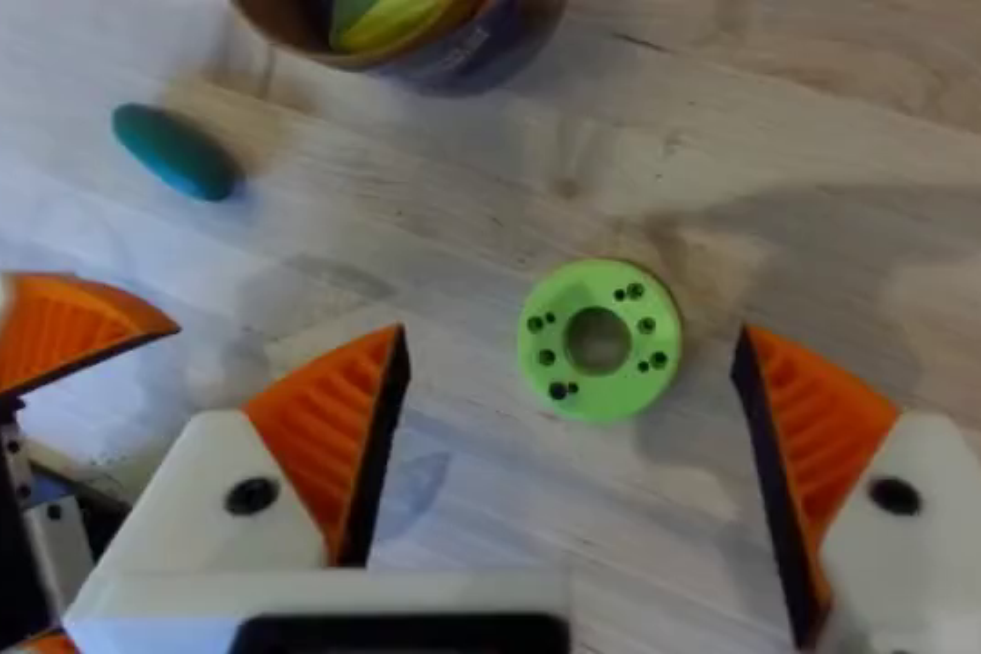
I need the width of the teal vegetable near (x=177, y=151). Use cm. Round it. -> 4 centimeters.
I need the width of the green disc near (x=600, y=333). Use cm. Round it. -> 9 centimeters.
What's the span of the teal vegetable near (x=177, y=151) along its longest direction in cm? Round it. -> 9 centimeters.
